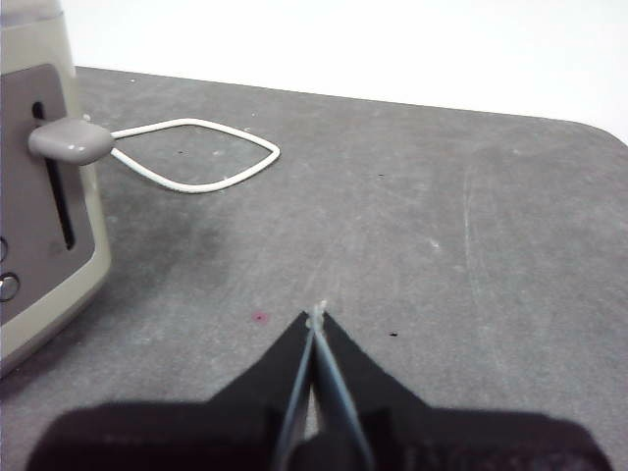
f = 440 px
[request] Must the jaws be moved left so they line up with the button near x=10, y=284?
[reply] yes
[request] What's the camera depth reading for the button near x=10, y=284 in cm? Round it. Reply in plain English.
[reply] The button near x=10, y=284 appears at a camera distance of 21 cm.
